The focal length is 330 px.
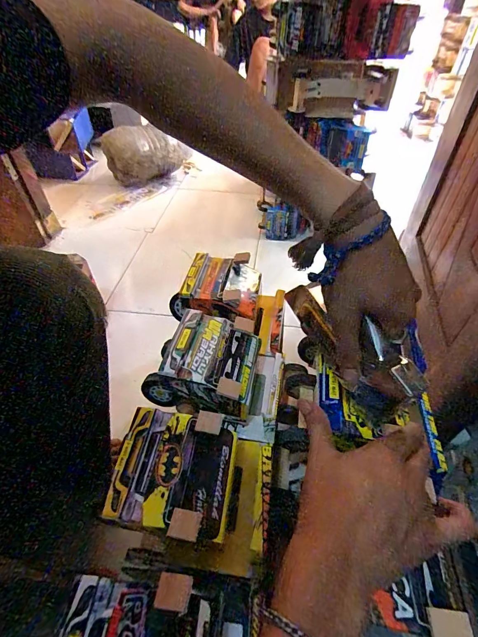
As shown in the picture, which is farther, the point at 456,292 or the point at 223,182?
the point at 223,182

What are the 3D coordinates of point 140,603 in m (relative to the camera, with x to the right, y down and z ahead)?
(-0.069, 0.200, 0.231)

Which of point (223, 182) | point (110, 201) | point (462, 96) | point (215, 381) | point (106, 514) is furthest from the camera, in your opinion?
point (223, 182)

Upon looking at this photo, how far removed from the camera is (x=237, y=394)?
0.356 meters

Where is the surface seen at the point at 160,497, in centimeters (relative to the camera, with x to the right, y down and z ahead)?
(-6.7, 15.1, 28.0)

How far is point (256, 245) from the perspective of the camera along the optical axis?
112.9 cm

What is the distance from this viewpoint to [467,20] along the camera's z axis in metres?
1.330

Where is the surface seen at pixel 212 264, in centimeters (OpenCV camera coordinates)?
(-4.0, -8.1, 49.6)

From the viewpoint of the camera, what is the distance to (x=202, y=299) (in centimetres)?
44.6

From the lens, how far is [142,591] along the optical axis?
0.773ft

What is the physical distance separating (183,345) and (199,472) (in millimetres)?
136

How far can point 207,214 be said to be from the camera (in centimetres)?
126.1

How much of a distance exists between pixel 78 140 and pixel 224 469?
158.9 cm

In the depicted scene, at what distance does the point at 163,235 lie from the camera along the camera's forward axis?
120.9 centimetres

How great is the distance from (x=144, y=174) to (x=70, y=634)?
4.502ft

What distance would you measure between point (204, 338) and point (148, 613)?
0.798 ft

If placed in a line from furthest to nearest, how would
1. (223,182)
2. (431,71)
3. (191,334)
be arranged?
1. (431,71)
2. (223,182)
3. (191,334)

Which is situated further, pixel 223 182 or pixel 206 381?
pixel 223 182

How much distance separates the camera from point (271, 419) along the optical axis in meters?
0.379

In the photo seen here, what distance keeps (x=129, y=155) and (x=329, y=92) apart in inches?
30.97

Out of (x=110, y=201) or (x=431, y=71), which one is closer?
(x=110, y=201)

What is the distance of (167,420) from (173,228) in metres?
1.018

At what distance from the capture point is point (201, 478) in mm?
300
